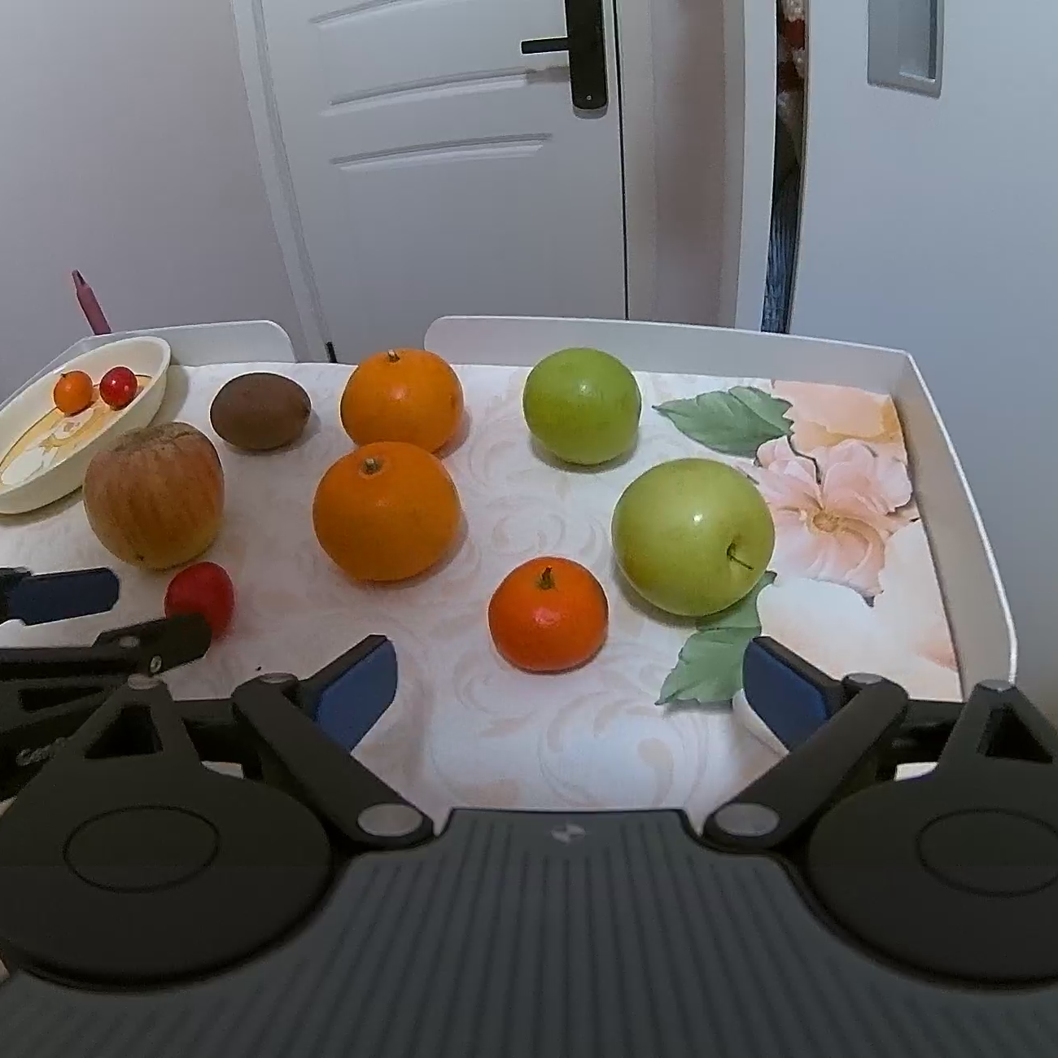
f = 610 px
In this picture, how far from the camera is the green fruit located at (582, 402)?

Approximately 9.9 inches.

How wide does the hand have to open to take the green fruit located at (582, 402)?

My estimate is 2.0 inches.

